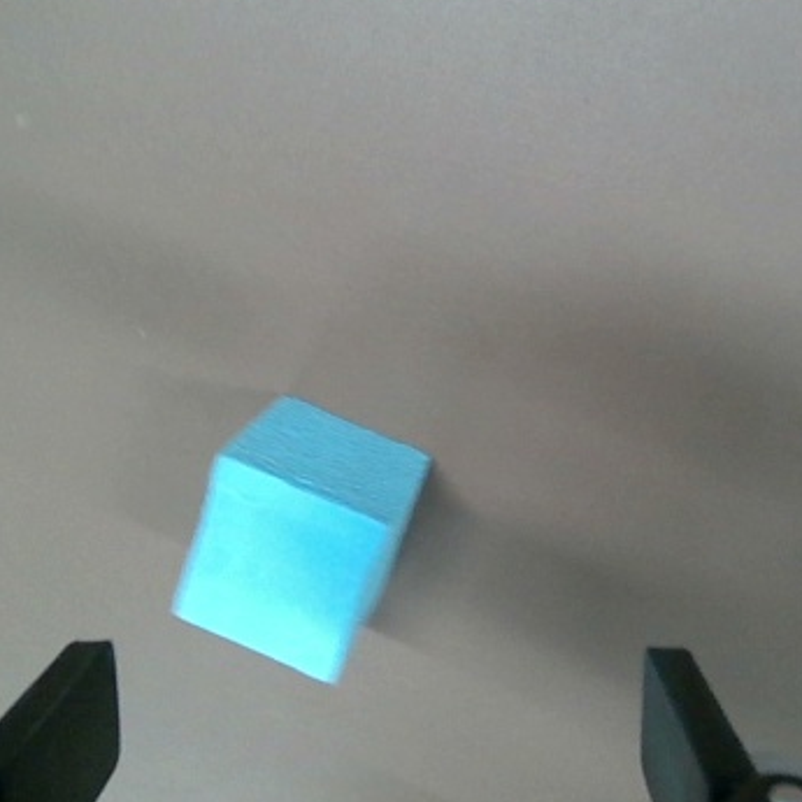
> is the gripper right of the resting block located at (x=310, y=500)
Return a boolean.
True
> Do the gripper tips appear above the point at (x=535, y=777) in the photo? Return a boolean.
True.
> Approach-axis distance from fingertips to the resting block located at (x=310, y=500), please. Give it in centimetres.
About 11.7 cm along the axis.
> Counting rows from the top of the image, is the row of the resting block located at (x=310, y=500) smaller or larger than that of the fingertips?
The row number is smaller for the resting block located at (x=310, y=500).
